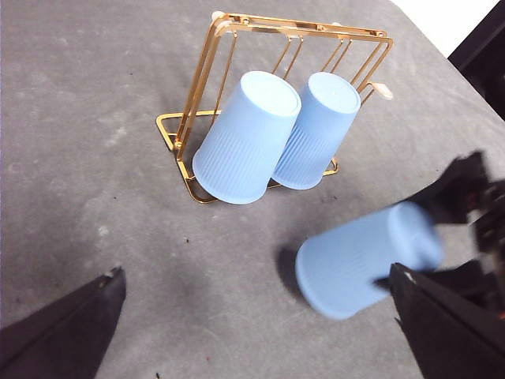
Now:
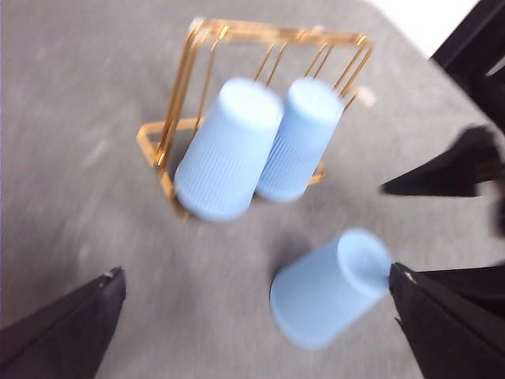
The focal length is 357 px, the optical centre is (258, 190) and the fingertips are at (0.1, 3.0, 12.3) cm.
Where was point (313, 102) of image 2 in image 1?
[330, 95]
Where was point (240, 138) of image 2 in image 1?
[259, 126]
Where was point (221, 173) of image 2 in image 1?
[238, 160]
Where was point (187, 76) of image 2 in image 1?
[208, 65]
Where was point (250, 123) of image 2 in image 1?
[269, 112]
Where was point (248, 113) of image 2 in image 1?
[267, 101]
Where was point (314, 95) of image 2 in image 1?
[331, 88]
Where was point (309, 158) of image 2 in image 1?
[326, 149]
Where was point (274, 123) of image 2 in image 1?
[293, 114]
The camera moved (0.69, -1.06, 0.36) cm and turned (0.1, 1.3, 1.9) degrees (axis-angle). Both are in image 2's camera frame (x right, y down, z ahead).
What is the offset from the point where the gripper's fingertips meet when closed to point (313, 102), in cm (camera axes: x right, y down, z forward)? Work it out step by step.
Match in image 1: (330, 95)
Lens distortion: small
Corrected for the turn = (330, 95) rotated by (-0.1, -1.3, -1.9) degrees = (318, 94)
Disparity in y = 94 - 102 = -8 px, too small to triangulate
Depth ≈ 33.8 cm
Right of the camera = (x - centre x) · depth / focal length = (313 - 258) · 33.8 / 357 = 5.2 cm
Down from the camera = (y - centre y) · depth / focal length = (102 - 190) · 33.8 / 357 = -8.3 cm
From the fingertips = (right, down, depth) - fingertips = (5.2, -8.3, 33.8) - (0.1, 3.0, 12.3) = (5.1, -11.3, 21.5) cm
Would closing now pinch that exact spot? no
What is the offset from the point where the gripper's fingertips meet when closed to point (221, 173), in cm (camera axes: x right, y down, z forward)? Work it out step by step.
Match in image 1: (238, 160)
Lens distortion: small
Corrected for the turn = (238, 160) rotated by (-0.1, -1.3, -1.9) degrees = (229, 161)
Disparity in y = 161 - 173 = -12 px
Pixels from centre = 161 - 190 = -29 px
Depth = (focal length · move down - pixels from centre · move ahead) / disparity = (357 · (-1.06) - (-29) · 0.36) / (-12) = (-378.42 - (-10.44)) / (-12) = -367.98 / (-12) = 30.7 cm
Right of the camera = (x - centre x) · depth / focal length = (221 - 258) · 30.7 / 357 = -3.2 cm
Down from the camera = (y - centre y) · depth / focal length = (173 - 190) · 30.7 / 357 = -1.5 cm
From the fingertips = (right, down, depth) - fingertips = (-3.2, -1.5, 30.7) - (0.1, 3.0, 12.3) = (-3.3, -4.5, 18.4) cm
Would closing now pinch that exact spot? no
